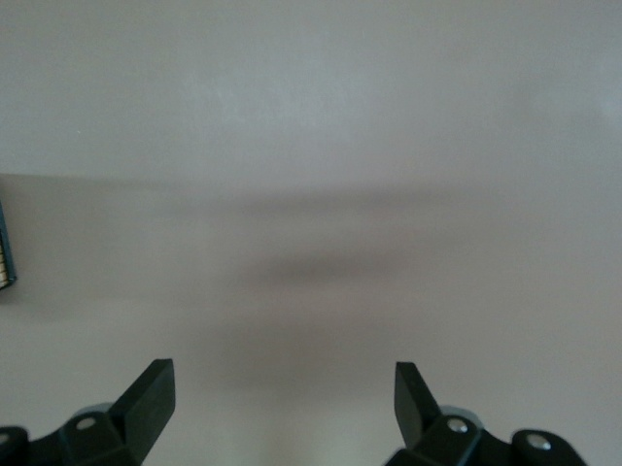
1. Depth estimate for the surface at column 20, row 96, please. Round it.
48 centimetres.
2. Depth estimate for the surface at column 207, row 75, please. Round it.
48 centimetres.
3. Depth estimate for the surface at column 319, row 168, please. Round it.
51 centimetres.
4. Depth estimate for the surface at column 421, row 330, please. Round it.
56 centimetres.
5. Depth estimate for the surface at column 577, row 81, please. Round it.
49 centimetres.
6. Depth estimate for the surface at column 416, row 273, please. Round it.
54 centimetres.
